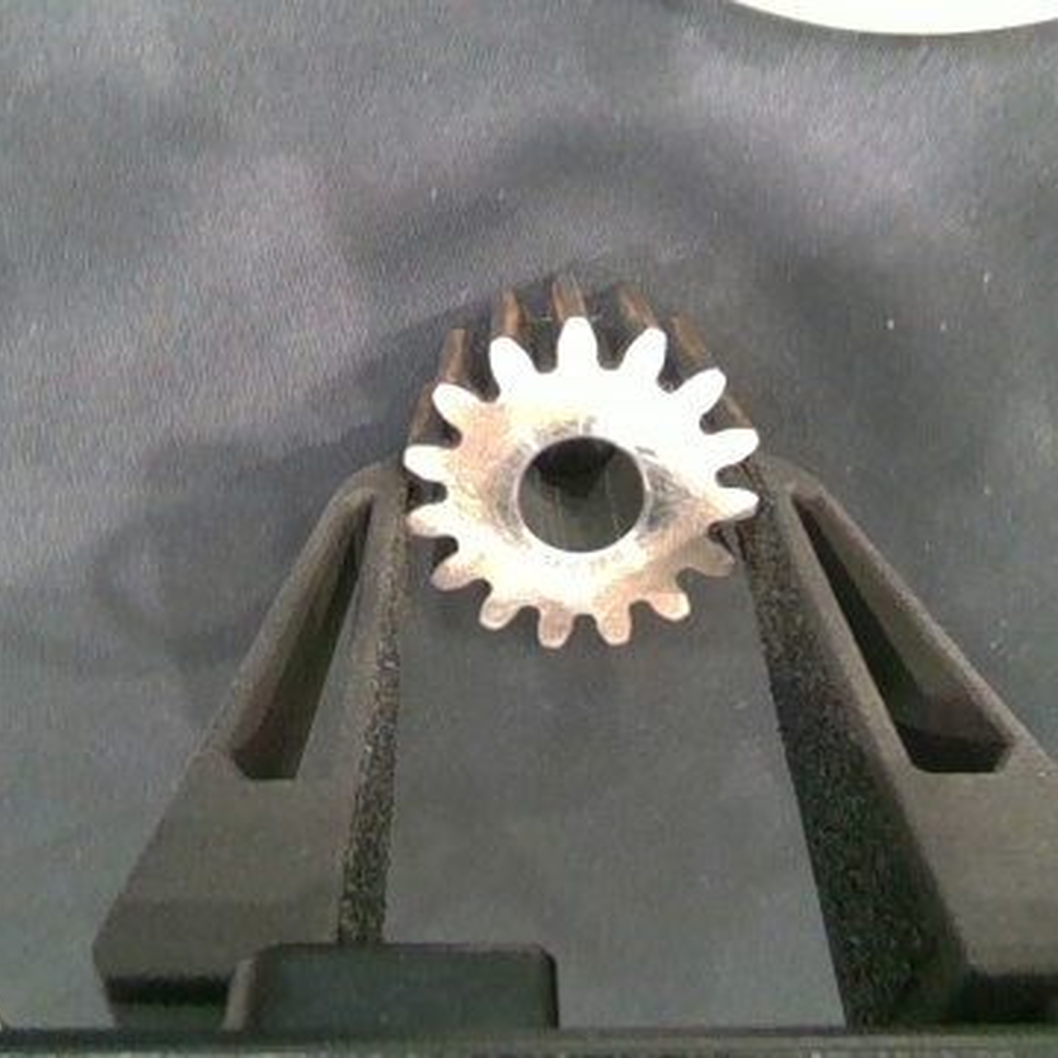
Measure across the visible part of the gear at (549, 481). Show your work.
Physical size ≈ 3.3 cm
Edge pixels: (436, 481), (718, 481)
Size in pixels = 718 - 436 = 282 px
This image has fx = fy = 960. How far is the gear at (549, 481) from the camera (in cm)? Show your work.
Distance = focal length · physical size / size in pixels = 960 · 3.3 / 282 = 11.2 cm
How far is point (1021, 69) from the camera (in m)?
0.112
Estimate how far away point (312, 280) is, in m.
0.125
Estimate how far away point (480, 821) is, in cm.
16.6
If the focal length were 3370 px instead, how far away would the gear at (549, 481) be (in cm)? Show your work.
Distance = focal length · physical size / size in pixels = 3370 · 3.3 / 282 = 39.4 cm
